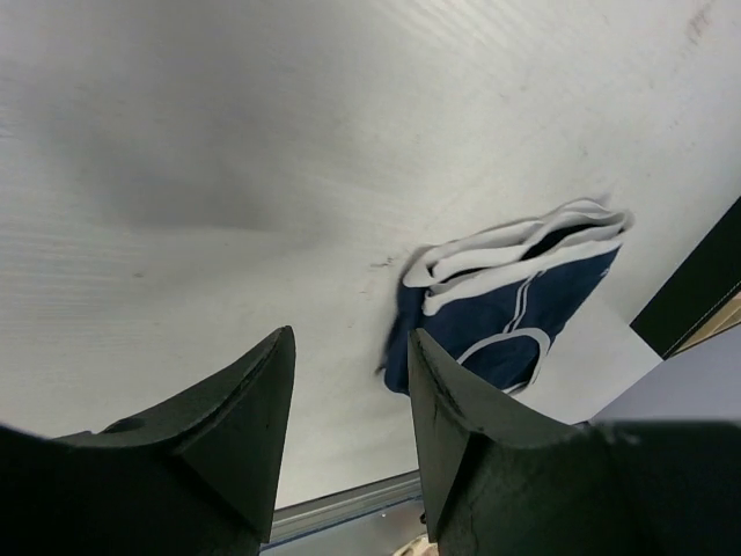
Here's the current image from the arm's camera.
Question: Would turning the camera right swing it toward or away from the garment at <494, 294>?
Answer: toward

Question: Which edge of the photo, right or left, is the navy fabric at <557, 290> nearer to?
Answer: right

